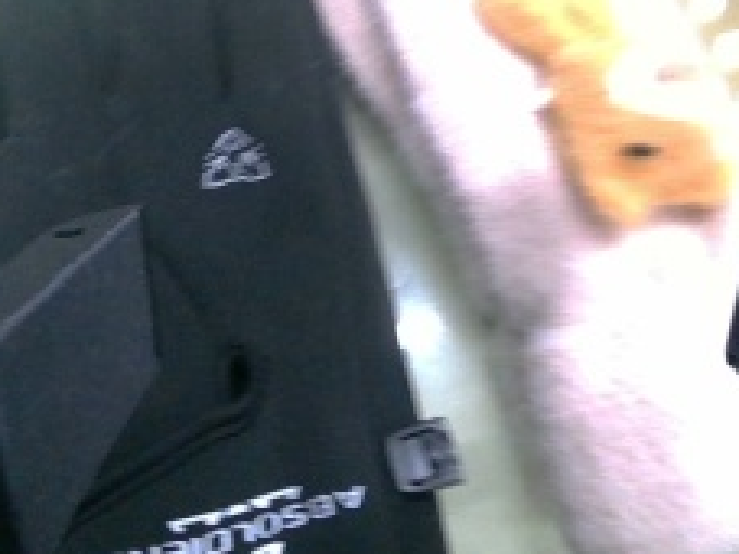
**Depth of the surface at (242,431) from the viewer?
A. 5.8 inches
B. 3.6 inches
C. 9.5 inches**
A. 5.8 inches

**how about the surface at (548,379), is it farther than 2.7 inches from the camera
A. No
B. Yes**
B. Yes

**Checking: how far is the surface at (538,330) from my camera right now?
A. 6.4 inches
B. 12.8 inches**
A. 6.4 inches

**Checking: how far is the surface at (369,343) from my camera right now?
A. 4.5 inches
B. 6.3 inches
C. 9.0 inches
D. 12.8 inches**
B. 6.3 inches

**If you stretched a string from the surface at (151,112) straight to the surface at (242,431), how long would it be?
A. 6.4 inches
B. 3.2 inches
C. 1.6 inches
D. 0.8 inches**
B. 3.2 inches

